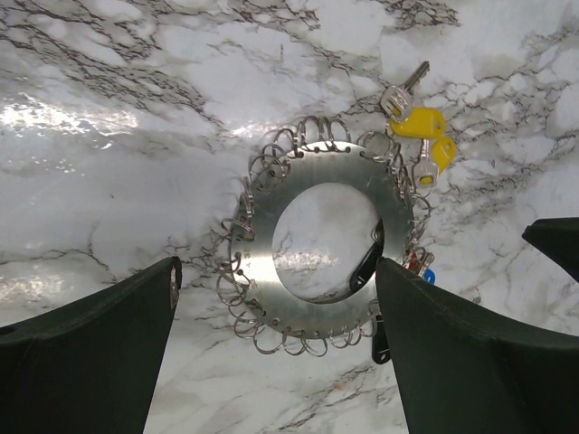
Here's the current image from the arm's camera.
- L/R of the yellow-headed key at (x=425, y=124) w.r.t. gripper: Right.
- depth of the yellow-headed key at (x=425, y=124): 263 mm.
